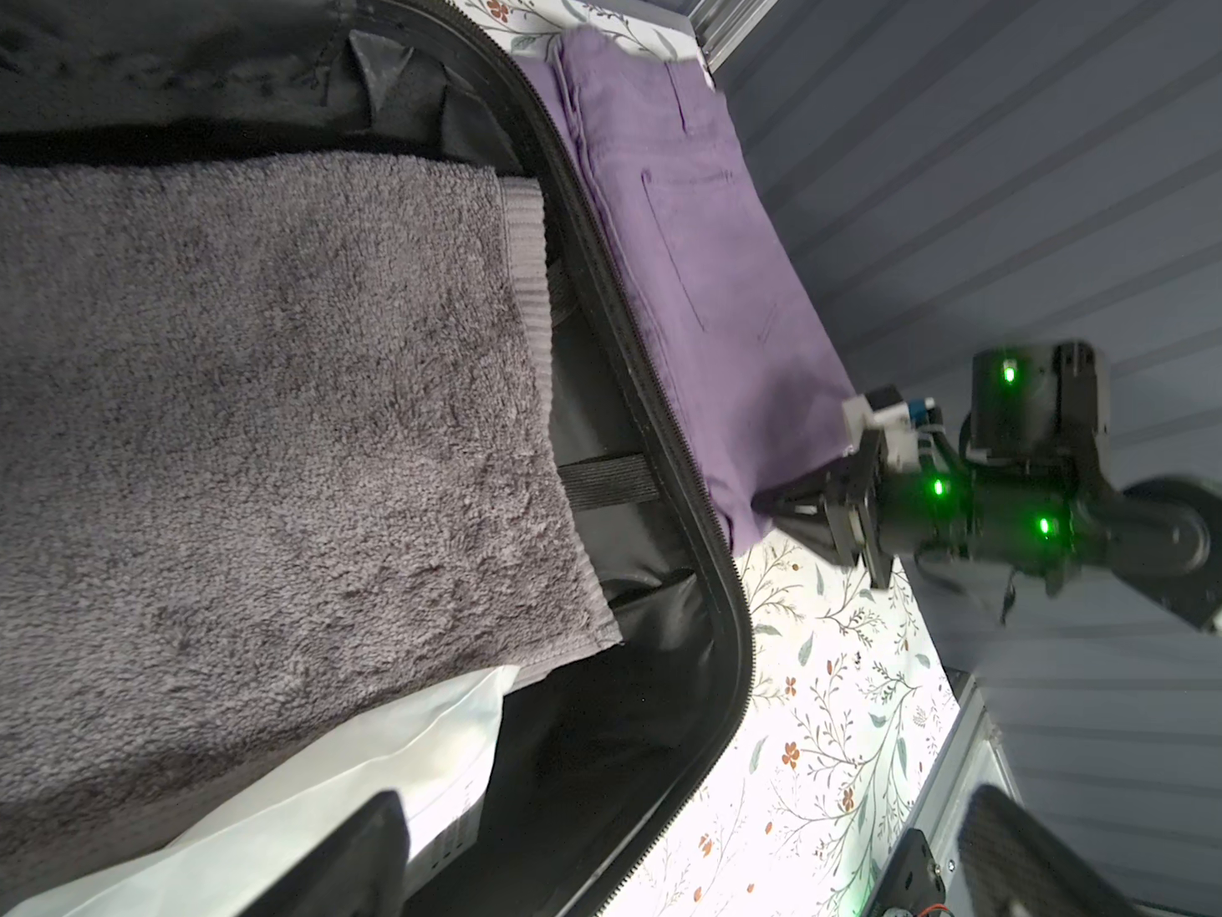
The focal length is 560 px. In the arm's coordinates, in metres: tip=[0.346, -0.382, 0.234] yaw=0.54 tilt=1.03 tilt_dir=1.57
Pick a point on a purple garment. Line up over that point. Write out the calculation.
Purple garment: at (735, 338)
Going straight down, the gripper lands at: (417, 774)
Gap right in the image ≈ 0.221 m
Gap up in the image ≈ 0.289 m
Image right, in the arm's axes = (cos(yaw), sin(yaw)) = (cos(0.54), sin(0.54)) = (0.858, 0.514)
Image up, in the arm's axes = (-sin(yaw), cos(yaw)) = (-0.514, 0.858)
Move = gap right × image right + gap up × image up = 0.221 × (0.858, 0.514) + 0.289 × (-0.514, 0.858) = (0.041, 0.362) m
Target = tip + move = (0.346, -0.382) + (0.041, 0.362) = (0.387, -0.020) m
Distance to move = √(0.041² + 0.362²) = 0.364 m
Already lined up (within 0.02 m)? 0.364 ≥ 0.02, so no
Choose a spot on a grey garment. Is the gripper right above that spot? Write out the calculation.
Grey garment: at (228, 512)
Going straight down, the gripper lands at: (417, 774)
Gap right in the image ≈ -0.066 m
Gap up in the image ≈ 0.076 m
Image right, in the arm's axes = (cos(yaw), sin(yaw)) = (cos(0.54), sin(0.54)) = (0.858, 0.514)
Image up, in the arm's axes = (-sin(yaw), cos(yaw)) = (-0.514, 0.858)
Move = gap right × image right + gap up × image up = -0.066 × (0.858, 0.514) + 0.076 × (-0.514, 0.858) = (-0.096, 0.031) m
Target = tip + move = (0.346, -0.382) + (-0.096, 0.031) = (0.250, -0.351) m
Distance to move = √((-0.096)² + 0.031²) = 0.101 m
Lined up (within 0.02 m)? 0.101 ≥ 0.02, so no
